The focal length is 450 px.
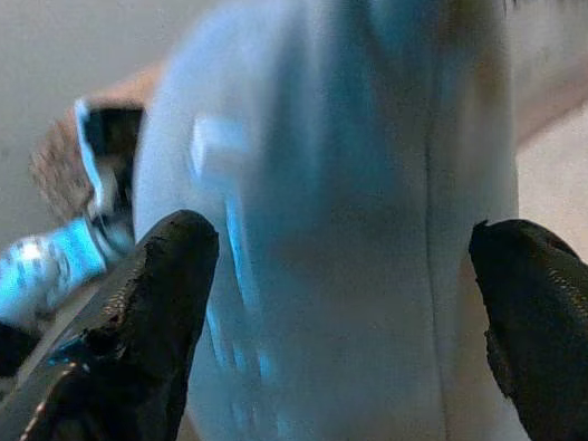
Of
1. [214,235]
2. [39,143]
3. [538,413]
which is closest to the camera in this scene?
[538,413]

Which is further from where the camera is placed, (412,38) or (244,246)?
(244,246)

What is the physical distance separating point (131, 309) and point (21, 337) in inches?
14.15

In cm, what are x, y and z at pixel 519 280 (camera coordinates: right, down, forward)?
(4.1, 1.1, 8.0)

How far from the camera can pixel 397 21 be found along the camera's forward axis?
0.08 meters

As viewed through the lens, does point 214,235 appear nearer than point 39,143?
Yes

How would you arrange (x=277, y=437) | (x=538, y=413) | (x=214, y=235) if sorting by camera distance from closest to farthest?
(x=538, y=413)
(x=214, y=235)
(x=277, y=437)

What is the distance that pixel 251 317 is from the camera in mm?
113

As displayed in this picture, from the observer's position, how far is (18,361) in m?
0.37

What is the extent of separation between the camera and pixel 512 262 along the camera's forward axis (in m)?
0.08

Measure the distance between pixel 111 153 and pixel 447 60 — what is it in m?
0.30

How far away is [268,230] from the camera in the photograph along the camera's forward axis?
0.342 ft

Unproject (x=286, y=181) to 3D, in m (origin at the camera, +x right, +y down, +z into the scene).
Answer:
(-0.002, -0.009, 0.100)

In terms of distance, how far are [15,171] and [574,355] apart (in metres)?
0.99

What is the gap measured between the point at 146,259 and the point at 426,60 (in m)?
0.06

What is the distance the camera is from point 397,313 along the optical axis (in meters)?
0.11

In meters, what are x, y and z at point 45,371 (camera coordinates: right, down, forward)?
(-0.032, 0.019, 0.060)

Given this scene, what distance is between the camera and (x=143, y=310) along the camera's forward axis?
68 millimetres

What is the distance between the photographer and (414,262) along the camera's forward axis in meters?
0.10

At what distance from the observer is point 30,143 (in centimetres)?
86.9

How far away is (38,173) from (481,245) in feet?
3.07

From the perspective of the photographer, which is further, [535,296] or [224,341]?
[224,341]

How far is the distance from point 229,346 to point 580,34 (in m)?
1.13
